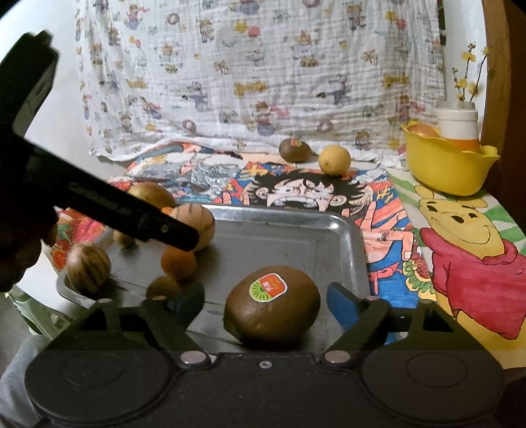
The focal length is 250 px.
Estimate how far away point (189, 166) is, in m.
0.460
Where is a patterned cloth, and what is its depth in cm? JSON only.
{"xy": [263, 66], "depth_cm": 43.0}
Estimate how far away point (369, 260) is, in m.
0.220
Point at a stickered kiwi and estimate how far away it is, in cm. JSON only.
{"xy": [272, 305], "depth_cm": 13.4}
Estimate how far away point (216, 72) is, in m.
0.450
